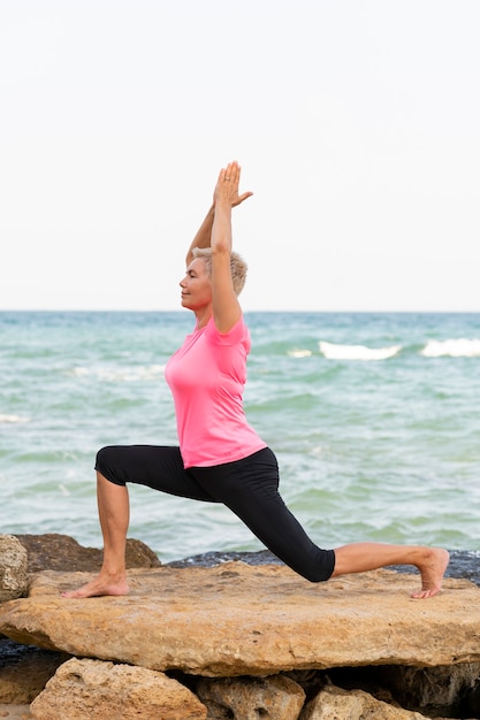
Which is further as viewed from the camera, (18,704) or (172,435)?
(172,435)

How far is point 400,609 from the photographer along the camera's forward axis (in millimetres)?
4840

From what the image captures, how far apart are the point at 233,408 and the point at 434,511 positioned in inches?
281

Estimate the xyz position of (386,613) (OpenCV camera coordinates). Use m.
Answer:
(0.67, 1.16, 4.73)

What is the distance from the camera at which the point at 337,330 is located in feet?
174

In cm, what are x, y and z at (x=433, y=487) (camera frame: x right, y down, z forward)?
(239, 157, 1280)

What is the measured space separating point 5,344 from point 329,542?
3266 cm

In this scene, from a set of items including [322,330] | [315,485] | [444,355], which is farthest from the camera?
[322,330]

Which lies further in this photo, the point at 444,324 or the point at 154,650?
the point at 444,324

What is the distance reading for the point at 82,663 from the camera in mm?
4578

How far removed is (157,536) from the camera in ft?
33.9

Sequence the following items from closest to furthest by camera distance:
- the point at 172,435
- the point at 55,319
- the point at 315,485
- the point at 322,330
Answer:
the point at 315,485
the point at 172,435
the point at 322,330
the point at 55,319

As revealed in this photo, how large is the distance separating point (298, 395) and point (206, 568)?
54.9ft

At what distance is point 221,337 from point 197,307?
1.19ft

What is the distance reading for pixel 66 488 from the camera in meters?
12.7

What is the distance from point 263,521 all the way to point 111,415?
52.5 feet

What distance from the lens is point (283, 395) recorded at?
75.2ft

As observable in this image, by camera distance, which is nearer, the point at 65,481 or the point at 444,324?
the point at 65,481

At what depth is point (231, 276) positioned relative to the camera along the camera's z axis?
16.0ft

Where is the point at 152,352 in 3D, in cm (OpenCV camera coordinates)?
(-323, -28, 3828)

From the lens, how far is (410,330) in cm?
5256

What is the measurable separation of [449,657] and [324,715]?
2.10ft

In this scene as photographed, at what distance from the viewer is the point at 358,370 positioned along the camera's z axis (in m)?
29.8
